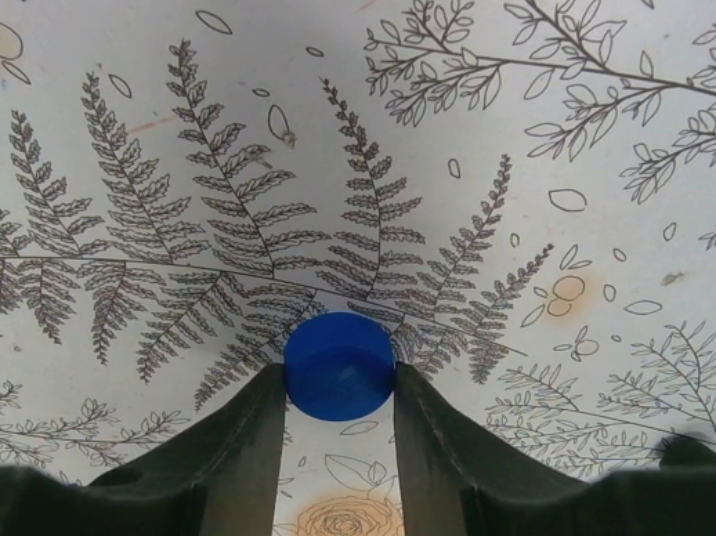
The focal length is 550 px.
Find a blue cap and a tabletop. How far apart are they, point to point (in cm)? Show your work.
Blue cap: at (339, 362), depth: about 13.9 cm
Tabletop: at (109, 134), depth: about 11.3 cm
Offset across the image: about 6.9 cm
Depth offset = 13.9 - 11.3 = 2.6 cm
Total distance = sqrt(offset across the image^2 + depth offset^2) = sqrt(6.9^2 + 2.6^2) = 7.4 cm
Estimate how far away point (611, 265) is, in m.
0.141
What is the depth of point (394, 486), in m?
0.194
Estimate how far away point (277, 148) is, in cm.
11.7
